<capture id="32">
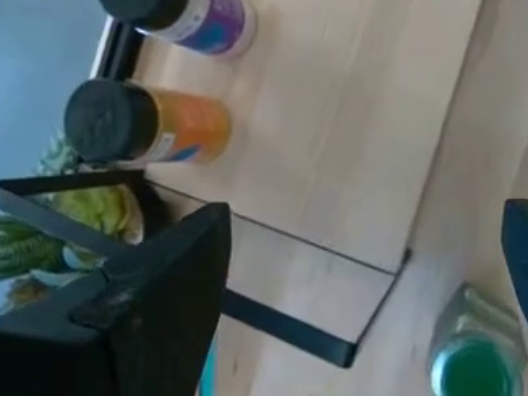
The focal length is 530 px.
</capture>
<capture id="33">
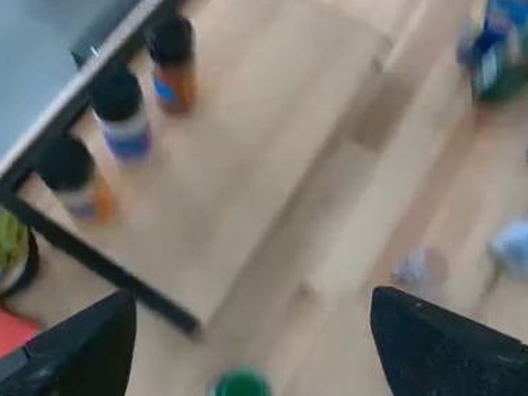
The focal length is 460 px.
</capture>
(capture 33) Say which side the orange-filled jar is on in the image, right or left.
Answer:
Left
